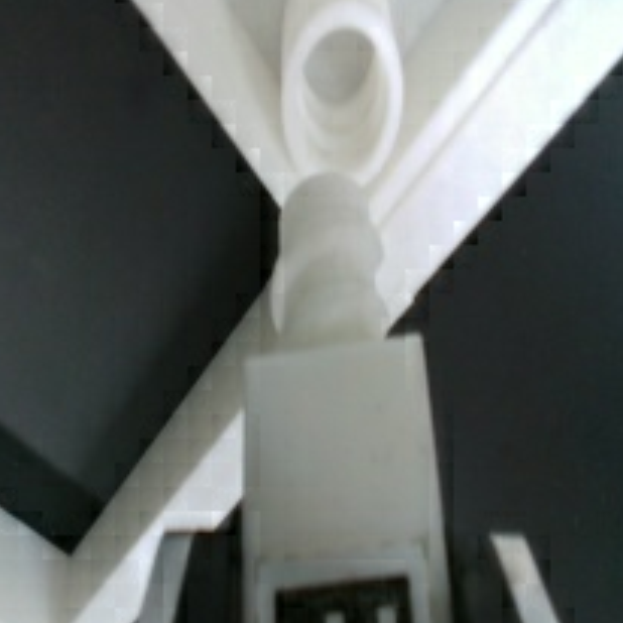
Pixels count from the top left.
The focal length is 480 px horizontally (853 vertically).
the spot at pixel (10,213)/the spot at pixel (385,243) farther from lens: The spot at pixel (10,213).
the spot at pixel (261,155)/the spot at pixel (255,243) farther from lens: The spot at pixel (255,243).
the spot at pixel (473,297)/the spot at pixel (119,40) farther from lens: The spot at pixel (473,297).
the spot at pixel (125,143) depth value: 166 millimetres.
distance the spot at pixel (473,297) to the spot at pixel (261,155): 109 millimetres.
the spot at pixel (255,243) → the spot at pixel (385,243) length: 58 millimetres.
